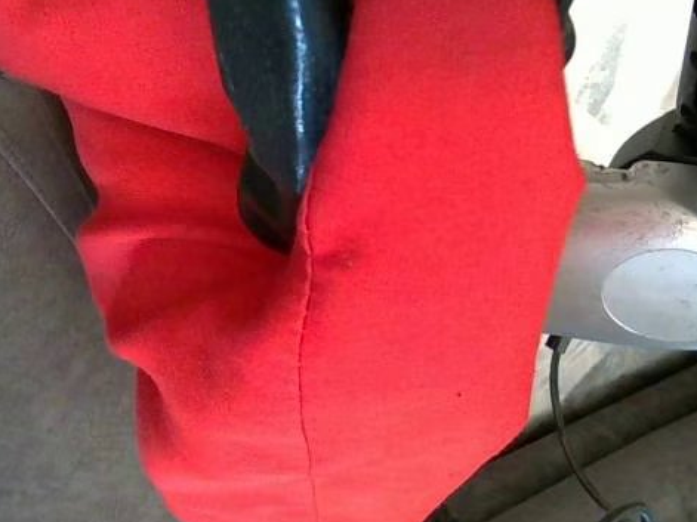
Q: Of point (12, 450) and point (446, 203), which lies nearer to the camera?
A: Comparing point (12, 450) with point (446, 203), the nearer to the camera is point (446, 203).
Q: Roughly how far is point (611, 280) from point (384, 86) in the actual scene?
A: Taking depth into account, point (611, 280) and point (384, 86) are 0.230 m apart.
Q: Work out how far point (509, 240) is from the camera's viewpoint.
A: The camera depth at point (509, 240) is 0.067 m.
